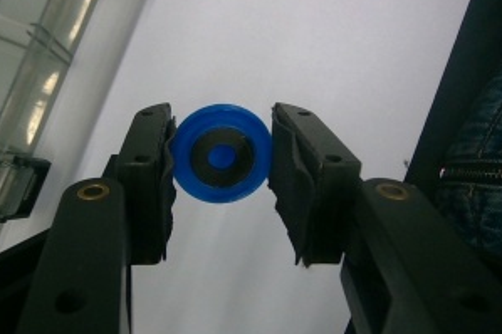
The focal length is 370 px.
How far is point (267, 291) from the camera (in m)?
0.165
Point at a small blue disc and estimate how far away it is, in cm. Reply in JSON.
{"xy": [220, 146], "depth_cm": 9.6}
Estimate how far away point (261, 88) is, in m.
0.170
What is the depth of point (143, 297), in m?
0.165
